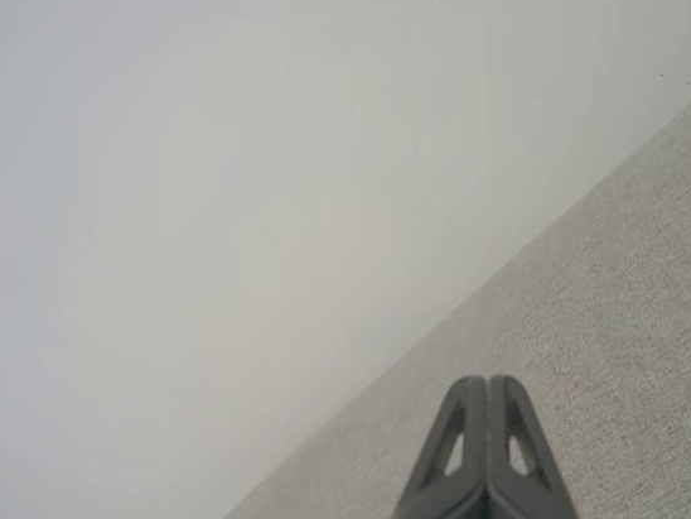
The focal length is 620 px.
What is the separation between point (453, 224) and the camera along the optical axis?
2.123 feet

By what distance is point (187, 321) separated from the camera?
75.8 centimetres

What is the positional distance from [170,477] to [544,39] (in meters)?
0.643

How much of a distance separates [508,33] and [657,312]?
0.372 metres

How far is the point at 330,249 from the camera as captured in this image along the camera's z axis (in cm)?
68.4

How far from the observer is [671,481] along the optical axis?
0.190m

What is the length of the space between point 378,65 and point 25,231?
412mm

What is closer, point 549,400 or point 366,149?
point 549,400

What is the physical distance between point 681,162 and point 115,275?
60.7cm

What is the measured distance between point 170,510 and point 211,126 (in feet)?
1.536

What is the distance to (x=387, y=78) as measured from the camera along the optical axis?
1.907ft

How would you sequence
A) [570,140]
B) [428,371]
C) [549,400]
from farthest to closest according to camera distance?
[570,140]
[428,371]
[549,400]

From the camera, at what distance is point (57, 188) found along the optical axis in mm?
691

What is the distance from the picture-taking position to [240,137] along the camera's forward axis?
63.3 centimetres

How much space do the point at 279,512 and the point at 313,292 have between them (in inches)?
11.12

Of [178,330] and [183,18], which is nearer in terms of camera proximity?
[183,18]

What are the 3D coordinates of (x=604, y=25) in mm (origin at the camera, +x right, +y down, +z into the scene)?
(227, -207, 521)

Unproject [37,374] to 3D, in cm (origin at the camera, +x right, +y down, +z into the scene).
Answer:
(-34.4, 13.3, 79.1)

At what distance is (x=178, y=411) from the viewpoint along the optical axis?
0.767 meters

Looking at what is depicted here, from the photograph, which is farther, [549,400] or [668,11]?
[668,11]

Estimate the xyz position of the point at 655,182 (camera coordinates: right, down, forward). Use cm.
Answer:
(16.8, -4.3, 31.5)

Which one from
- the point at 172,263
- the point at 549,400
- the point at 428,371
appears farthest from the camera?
the point at 172,263

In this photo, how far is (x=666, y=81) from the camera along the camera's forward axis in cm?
53.3
